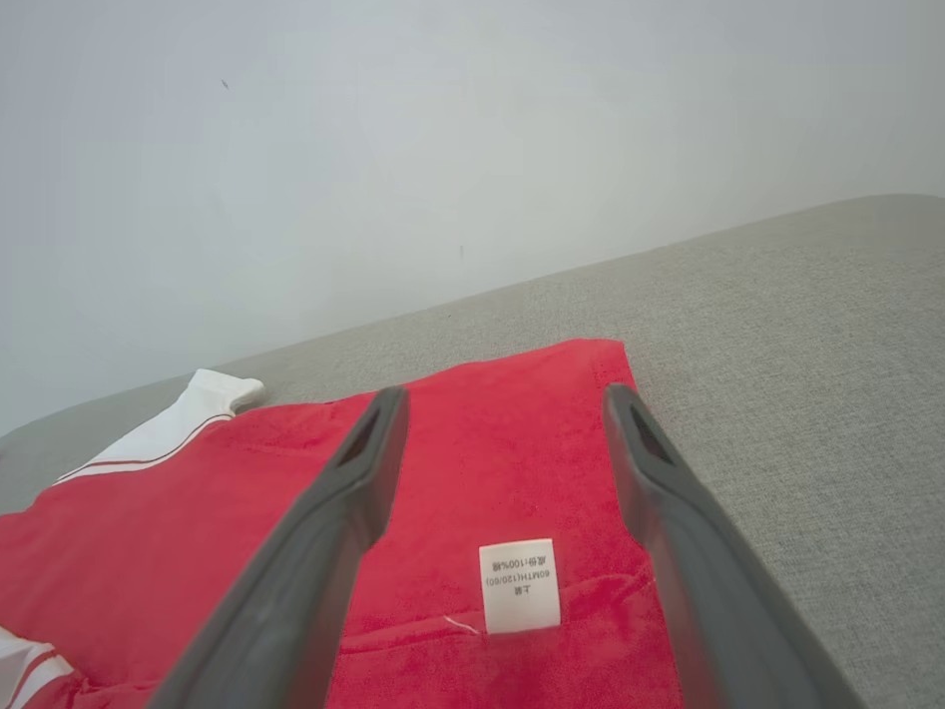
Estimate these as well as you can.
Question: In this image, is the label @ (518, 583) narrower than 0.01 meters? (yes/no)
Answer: No.

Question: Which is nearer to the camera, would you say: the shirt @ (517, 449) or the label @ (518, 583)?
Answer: label

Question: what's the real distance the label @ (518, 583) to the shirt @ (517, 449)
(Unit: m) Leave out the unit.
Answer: 0.079

